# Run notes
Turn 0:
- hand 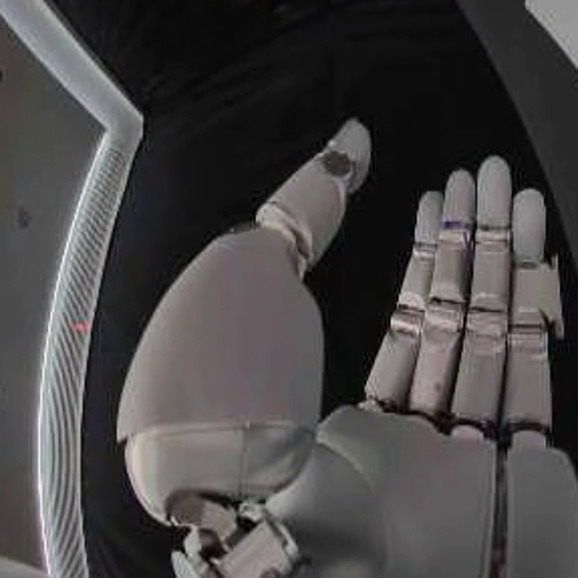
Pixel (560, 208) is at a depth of 24.6 centimeters.
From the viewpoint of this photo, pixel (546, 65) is 19.4 centimeters away.
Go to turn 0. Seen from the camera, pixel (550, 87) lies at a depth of 20.1 centimeters.
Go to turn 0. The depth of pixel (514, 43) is 25.5 centimeters.
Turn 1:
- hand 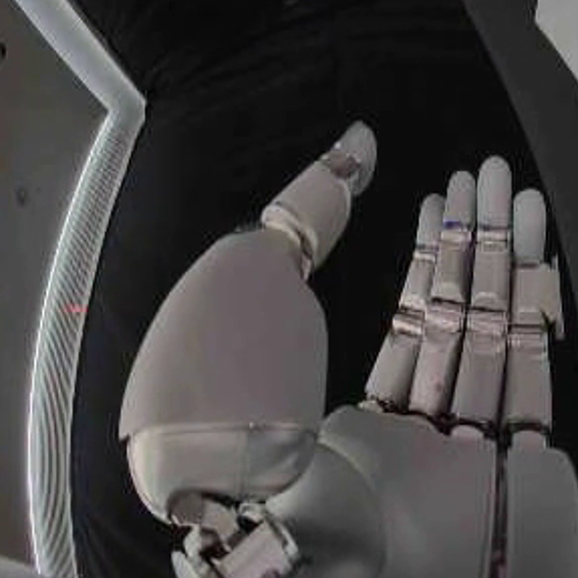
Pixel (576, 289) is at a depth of 22.4 centimeters.
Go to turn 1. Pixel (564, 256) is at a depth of 24.9 centimeters.
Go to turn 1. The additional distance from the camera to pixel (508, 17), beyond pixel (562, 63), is 9.2 centimeters.
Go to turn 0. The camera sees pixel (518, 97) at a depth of 29.9 centimeters.
